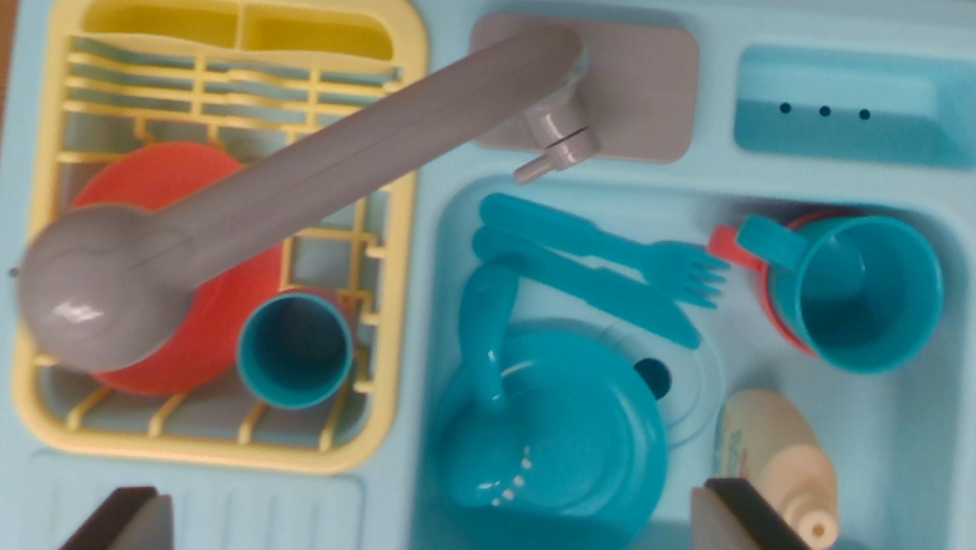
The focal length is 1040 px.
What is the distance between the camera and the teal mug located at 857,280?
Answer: 425 mm
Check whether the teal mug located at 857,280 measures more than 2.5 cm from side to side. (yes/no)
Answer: Yes
